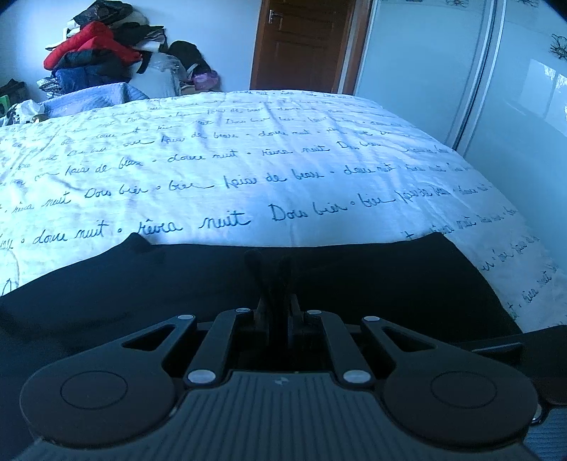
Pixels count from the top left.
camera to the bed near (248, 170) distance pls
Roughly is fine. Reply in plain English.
I'd estimate 30cm.
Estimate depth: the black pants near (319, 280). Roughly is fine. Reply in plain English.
Looks like 19cm.
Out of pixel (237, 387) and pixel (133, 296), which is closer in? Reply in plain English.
Pixel (237, 387) sits closer.
